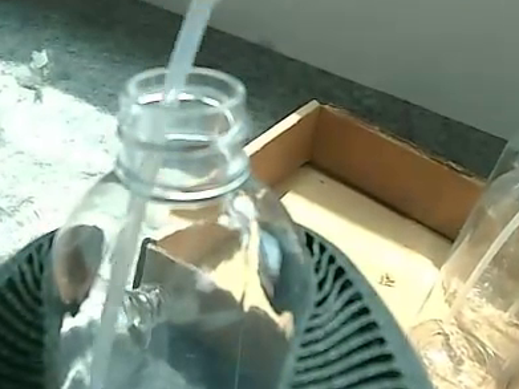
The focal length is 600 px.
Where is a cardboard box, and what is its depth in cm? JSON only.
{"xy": [393, 205], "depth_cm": 33.4}
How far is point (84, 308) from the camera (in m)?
0.097
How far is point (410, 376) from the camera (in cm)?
8.0
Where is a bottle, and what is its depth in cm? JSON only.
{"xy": [214, 304], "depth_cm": 9.7}
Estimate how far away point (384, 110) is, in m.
0.438
